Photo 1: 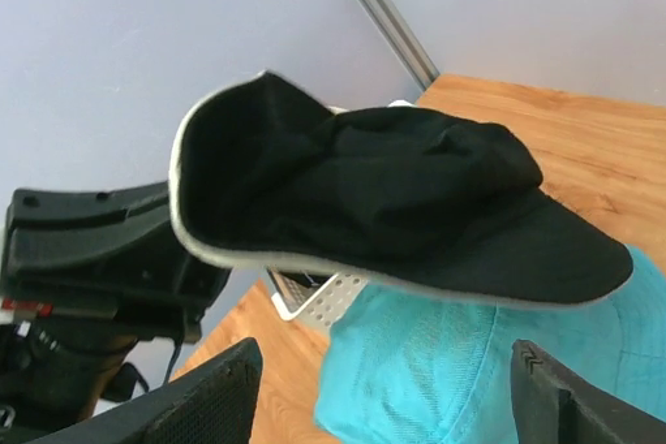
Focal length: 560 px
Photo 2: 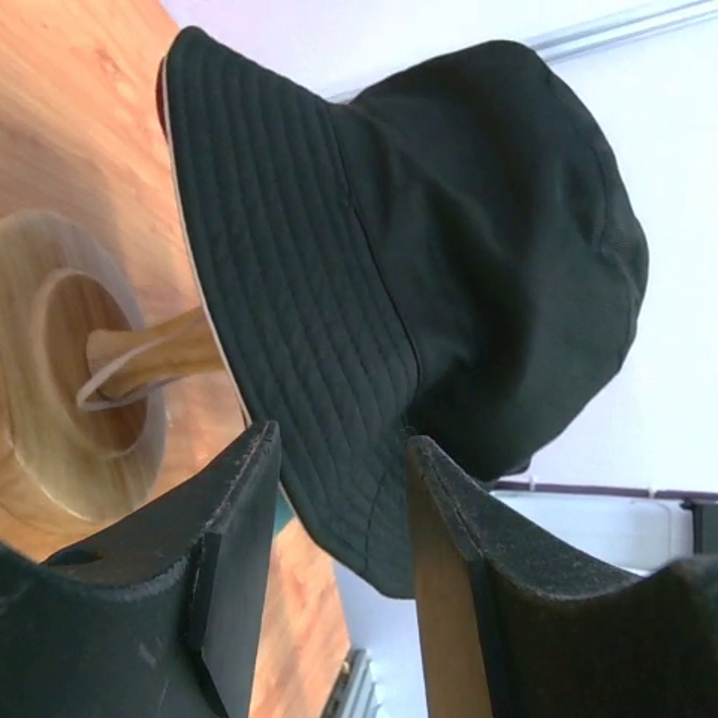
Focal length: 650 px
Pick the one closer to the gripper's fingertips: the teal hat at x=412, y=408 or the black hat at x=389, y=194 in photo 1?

The black hat

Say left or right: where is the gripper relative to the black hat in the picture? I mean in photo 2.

Left

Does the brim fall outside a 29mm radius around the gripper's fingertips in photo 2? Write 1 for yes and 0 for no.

1

